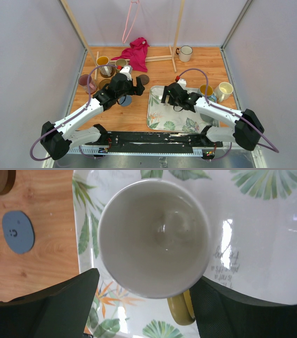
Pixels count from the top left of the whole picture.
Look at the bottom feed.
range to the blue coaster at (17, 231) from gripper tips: 29.3cm.
